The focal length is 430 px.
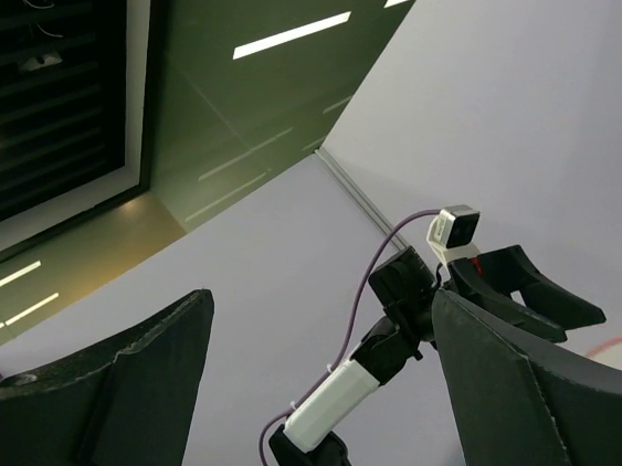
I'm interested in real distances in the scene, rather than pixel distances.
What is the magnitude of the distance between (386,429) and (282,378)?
0.308 m

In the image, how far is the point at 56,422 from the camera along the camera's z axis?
0.065 meters

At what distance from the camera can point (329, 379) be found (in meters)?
0.592

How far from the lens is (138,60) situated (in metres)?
1.881

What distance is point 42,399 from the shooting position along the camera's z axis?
0.205 feet

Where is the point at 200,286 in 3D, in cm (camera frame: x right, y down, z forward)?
(-27.8, 13.6, 110.0)

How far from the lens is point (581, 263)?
983mm

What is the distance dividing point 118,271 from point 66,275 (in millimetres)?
267

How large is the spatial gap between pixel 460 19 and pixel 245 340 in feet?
2.888

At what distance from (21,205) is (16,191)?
0.108m

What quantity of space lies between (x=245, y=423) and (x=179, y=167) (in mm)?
1857

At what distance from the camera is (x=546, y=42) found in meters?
0.815

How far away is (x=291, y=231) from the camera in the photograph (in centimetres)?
125.7

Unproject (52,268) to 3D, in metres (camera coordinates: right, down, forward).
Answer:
(-1.441, 0.201, 2.443)

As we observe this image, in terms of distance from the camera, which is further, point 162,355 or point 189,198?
point 189,198

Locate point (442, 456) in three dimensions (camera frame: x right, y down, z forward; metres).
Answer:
(0.354, 0.602, 1.129)

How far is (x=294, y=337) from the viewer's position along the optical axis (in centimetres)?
112.5

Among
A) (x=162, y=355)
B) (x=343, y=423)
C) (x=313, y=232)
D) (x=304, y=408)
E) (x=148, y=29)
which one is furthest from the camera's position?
(x=148, y=29)

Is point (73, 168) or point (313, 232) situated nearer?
point (313, 232)

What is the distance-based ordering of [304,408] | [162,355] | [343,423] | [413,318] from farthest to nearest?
[343,423], [304,408], [413,318], [162,355]

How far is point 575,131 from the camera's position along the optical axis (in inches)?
33.71

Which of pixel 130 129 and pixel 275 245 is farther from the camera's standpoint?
pixel 130 129

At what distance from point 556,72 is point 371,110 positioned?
471 millimetres
